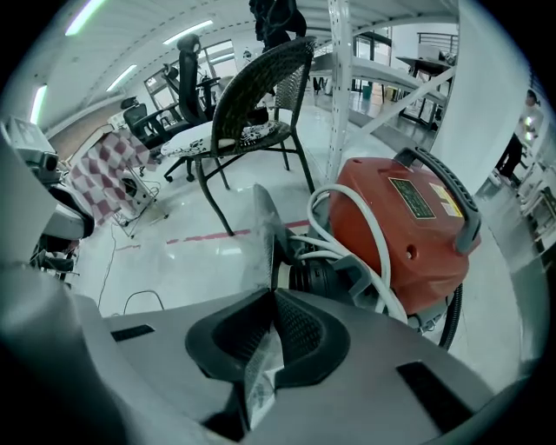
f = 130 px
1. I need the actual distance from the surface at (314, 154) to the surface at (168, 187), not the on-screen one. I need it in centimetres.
Somewhere around 126.3 centimeters.
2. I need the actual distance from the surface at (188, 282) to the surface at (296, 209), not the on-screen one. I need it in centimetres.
Somewhere around 62.2 centimeters.
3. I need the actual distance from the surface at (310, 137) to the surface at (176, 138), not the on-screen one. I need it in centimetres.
Somewhere around 77.0 centimeters.
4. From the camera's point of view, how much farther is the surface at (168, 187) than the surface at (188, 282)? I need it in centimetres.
49.5 centimeters behind.
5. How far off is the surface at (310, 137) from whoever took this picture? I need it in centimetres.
The surface at (310, 137) sits about 77.5 centimeters away.
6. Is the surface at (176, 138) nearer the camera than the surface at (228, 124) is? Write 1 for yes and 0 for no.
0
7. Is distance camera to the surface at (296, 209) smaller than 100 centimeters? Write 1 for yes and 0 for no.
1
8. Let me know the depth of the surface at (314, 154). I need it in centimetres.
Depth: 62.8 centimeters.
